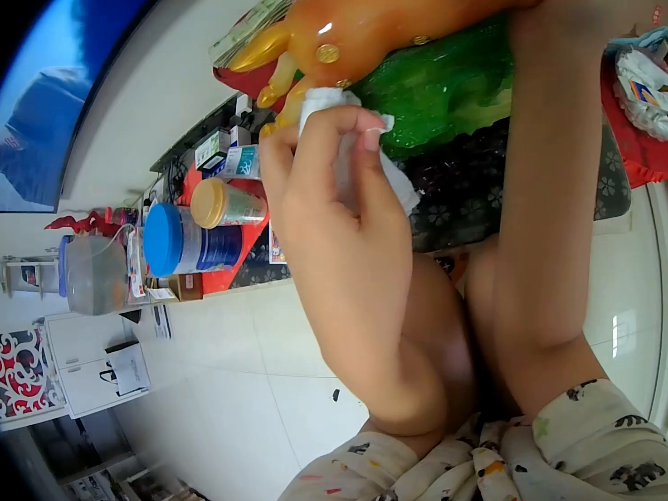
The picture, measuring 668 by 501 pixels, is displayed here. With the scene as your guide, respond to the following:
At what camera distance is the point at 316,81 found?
14.1 cm

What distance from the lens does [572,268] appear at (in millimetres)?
140

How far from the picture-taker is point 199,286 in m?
0.616

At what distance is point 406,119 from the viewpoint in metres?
0.150

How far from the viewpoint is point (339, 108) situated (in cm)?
12.6

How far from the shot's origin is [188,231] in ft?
1.416

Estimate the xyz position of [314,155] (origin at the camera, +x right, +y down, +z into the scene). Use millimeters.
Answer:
(-10, -43, 121)

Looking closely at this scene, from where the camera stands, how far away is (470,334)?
0.315 m

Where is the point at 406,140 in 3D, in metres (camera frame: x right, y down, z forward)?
(0.041, -0.067, 0.154)

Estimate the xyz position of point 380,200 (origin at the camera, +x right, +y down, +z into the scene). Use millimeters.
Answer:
(22, -25, 133)

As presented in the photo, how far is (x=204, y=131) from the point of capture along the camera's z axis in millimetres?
629

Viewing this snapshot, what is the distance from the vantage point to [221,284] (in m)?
0.606
